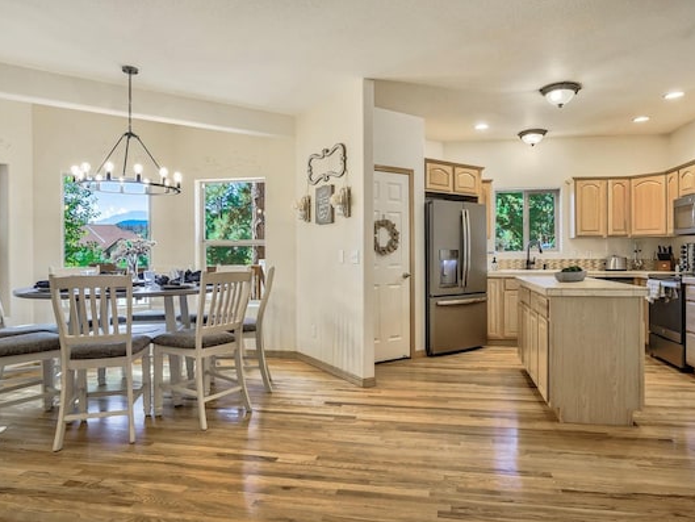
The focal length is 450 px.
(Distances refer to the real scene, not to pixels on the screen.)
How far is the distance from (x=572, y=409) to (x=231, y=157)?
429 cm

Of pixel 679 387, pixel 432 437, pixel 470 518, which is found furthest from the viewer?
pixel 679 387

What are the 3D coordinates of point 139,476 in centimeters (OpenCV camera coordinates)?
(-105, 110, 234)

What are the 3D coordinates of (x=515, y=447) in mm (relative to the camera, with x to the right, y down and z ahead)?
(966, 1070, 2503)

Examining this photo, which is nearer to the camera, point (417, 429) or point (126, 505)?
point (126, 505)

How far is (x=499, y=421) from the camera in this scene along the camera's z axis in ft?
9.56

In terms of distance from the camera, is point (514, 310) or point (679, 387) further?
point (514, 310)

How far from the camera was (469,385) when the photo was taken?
376 centimetres

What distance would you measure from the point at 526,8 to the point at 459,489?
2.72m

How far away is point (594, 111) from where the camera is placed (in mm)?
4691

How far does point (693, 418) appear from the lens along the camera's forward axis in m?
2.88

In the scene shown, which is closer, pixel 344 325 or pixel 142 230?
pixel 344 325

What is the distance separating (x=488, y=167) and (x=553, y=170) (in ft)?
2.85

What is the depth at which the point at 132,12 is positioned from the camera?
2.82 metres

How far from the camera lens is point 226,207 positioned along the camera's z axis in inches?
213

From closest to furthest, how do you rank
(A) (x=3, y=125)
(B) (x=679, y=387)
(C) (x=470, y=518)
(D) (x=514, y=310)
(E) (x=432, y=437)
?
1. (C) (x=470, y=518)
2. (E) (x=432, y=437)
3. (B) (x=679, y=387)
4. (A) (x=3, y=125)
5. (D) (x=514, y=310)

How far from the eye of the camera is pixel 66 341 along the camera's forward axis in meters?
2.80

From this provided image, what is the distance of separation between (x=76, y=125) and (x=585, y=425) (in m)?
5.46

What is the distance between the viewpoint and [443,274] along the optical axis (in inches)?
195

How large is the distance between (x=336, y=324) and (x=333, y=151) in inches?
63.7

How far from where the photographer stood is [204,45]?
3.25 meters

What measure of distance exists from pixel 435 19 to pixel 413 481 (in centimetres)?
268

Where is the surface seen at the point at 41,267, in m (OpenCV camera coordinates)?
(-3.08, 0.07, 4.74)
